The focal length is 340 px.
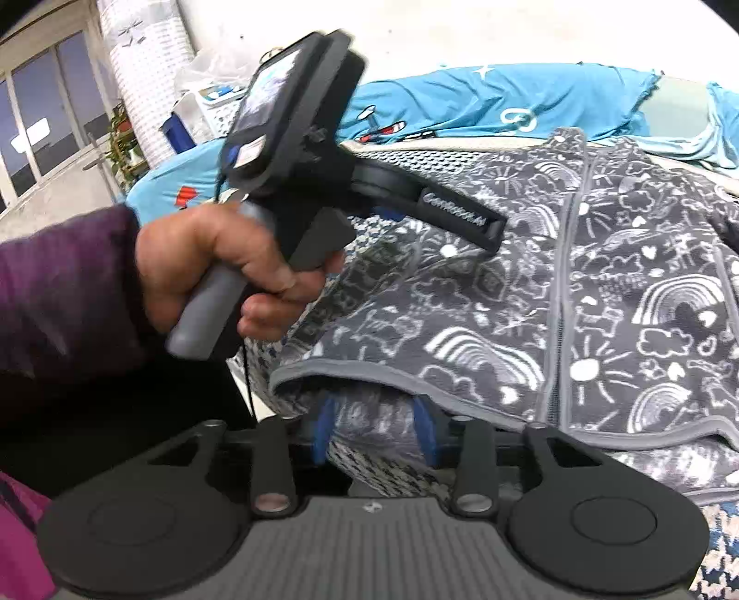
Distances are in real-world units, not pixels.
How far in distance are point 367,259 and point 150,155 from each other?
1.58 meters

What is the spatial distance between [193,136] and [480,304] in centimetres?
105.9

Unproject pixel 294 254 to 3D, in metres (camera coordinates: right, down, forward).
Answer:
(-0.043, -0.038, 0.192)

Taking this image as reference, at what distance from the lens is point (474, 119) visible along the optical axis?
1.931 ft

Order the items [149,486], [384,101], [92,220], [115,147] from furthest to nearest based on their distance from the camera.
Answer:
[115,147], [384,101], [92,220], [149,486]

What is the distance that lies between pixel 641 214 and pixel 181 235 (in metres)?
0.35

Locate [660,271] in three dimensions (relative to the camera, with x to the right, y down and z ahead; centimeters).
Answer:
(21.4, -3.7, 18.5)

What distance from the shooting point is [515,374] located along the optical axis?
18.3cm

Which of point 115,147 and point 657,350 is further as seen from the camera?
point 115,147

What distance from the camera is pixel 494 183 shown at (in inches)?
15.08

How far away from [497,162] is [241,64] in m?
0.84

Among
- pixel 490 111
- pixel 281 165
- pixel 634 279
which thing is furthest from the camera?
pixel 490 111

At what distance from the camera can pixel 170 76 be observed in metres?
1.06

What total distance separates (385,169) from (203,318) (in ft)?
0.40

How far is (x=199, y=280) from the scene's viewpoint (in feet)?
0.57

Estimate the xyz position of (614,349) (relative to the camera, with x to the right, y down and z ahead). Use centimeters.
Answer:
(15.0, 1.7, 17.4)

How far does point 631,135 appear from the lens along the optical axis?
386 millimetres

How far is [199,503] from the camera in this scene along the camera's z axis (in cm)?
5.1

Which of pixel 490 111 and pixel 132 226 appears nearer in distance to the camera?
pixel 132 226

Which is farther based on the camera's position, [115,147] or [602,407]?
[115,147]

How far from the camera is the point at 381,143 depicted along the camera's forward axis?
30.38 inches

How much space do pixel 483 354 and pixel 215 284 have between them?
6.14 inches

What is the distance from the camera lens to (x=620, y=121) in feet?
1.26
